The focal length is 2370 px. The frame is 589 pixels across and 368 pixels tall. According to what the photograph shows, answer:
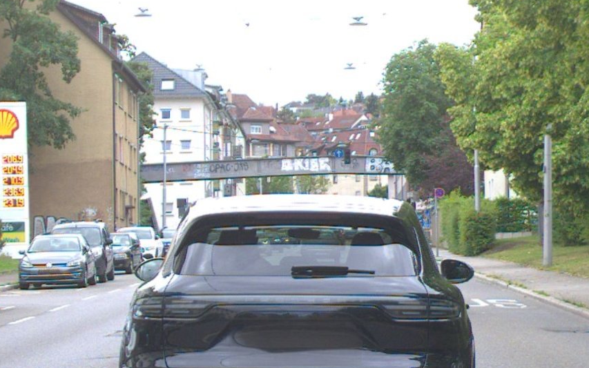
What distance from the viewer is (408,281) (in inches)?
483

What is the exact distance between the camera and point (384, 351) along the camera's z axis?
12067 mm

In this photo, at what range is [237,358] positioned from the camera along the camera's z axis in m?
12.1

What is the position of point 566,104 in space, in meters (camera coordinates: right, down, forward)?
(7.13, -2.07, 62.05)

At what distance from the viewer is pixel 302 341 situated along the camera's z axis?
12.2m

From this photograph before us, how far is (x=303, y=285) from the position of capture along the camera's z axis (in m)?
12.2

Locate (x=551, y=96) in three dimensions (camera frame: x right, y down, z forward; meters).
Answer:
(6.73, -2.29, 62.03)

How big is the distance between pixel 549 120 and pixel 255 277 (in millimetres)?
50268

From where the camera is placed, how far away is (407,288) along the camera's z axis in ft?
39.8

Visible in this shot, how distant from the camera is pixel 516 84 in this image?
74.3 meters

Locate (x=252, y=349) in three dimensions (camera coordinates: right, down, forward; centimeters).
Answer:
(-21, 83, 1185)

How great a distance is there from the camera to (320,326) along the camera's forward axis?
12190mm

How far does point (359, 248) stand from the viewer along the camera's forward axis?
486 inches
